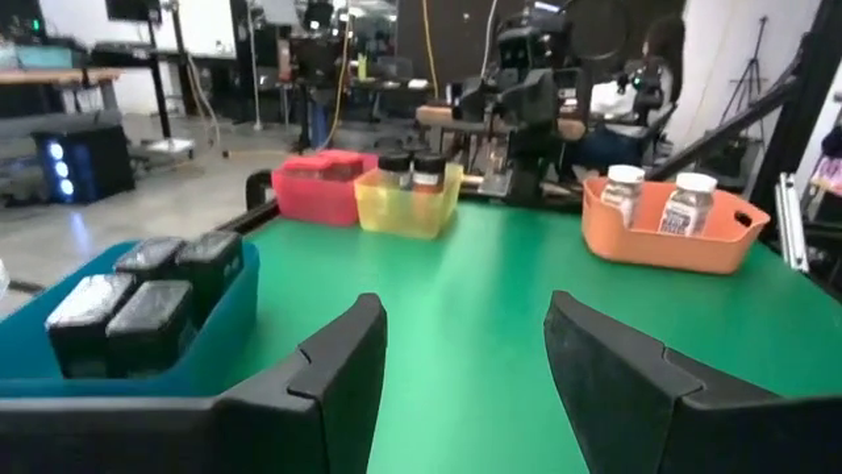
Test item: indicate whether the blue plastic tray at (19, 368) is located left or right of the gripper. left
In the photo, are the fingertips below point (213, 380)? no
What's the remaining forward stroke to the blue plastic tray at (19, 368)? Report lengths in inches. 5.4
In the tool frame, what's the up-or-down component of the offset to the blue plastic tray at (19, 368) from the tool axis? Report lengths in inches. 4.7 down
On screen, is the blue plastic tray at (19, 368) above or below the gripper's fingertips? below
